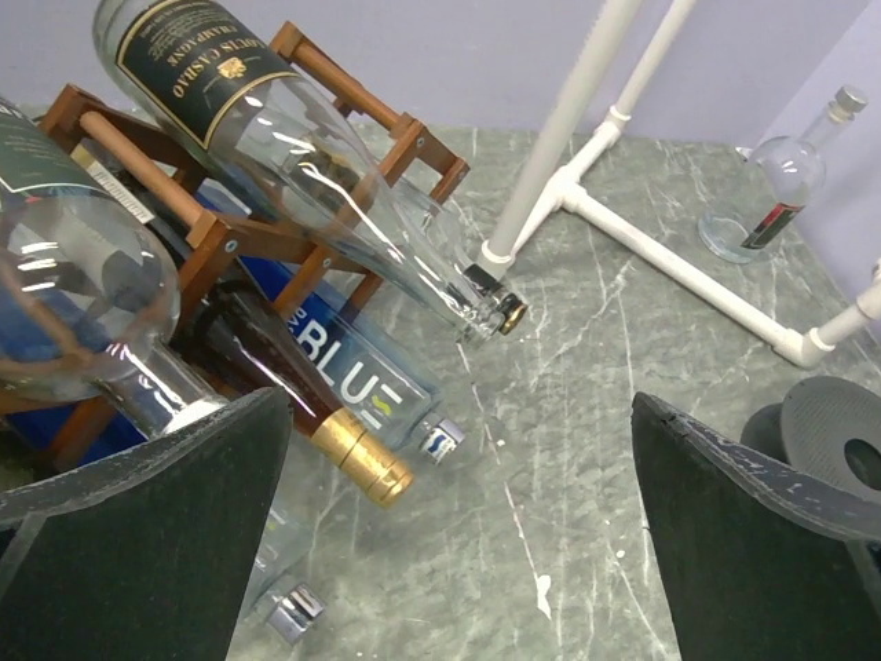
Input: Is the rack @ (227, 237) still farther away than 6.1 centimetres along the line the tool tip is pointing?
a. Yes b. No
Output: a
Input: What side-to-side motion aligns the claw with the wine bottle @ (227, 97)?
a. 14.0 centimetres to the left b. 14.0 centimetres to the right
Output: a
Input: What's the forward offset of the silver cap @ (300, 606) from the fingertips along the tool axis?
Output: 1.4 centimetres
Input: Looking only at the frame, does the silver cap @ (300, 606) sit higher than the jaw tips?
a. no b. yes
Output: a
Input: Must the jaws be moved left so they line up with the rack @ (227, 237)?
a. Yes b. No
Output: a
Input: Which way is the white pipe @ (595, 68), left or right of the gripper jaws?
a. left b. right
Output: b
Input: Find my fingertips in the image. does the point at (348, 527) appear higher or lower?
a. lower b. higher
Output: a
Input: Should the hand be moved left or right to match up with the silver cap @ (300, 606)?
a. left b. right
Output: a
